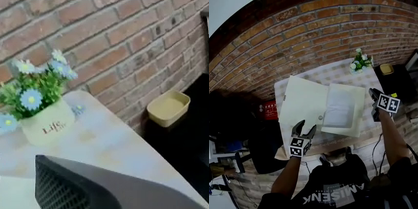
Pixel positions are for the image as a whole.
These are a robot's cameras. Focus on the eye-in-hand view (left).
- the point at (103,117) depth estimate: 35.0 cm
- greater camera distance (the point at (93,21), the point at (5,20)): the point at (93,21)
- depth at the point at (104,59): 48.2 cm
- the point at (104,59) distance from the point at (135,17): 18.4 cm
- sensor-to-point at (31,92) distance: 22.7 cm
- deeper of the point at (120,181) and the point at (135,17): the point at (135,17)
